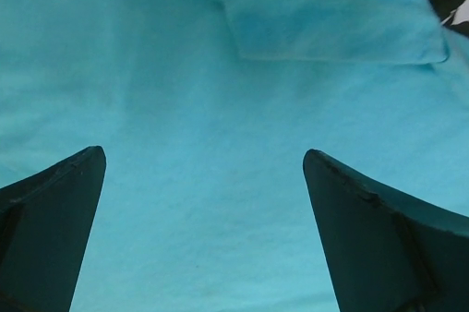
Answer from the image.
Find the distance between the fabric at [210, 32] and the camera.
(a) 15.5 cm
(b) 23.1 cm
(a)
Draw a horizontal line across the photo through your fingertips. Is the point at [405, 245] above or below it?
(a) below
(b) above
(a)
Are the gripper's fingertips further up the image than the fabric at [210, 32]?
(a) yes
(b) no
(b)
